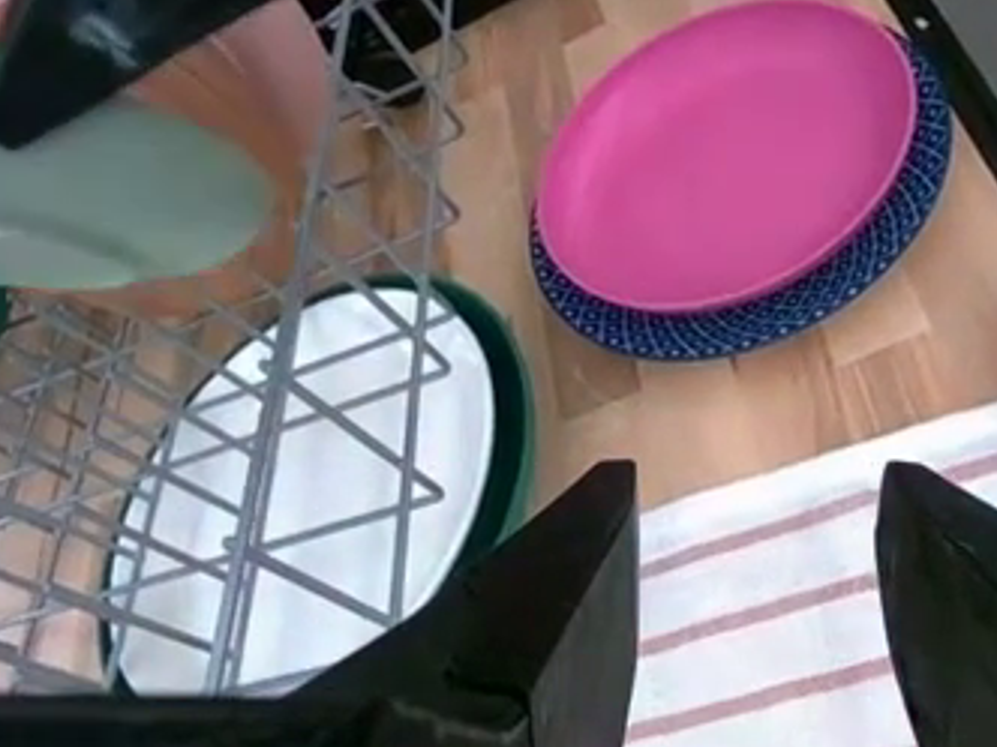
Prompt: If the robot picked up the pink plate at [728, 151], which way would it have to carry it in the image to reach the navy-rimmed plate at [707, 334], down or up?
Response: down

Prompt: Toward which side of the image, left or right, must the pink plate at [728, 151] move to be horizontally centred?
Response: left

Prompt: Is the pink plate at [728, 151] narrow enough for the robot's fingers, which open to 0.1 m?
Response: no

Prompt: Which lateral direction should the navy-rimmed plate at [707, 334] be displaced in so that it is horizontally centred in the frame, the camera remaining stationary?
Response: left

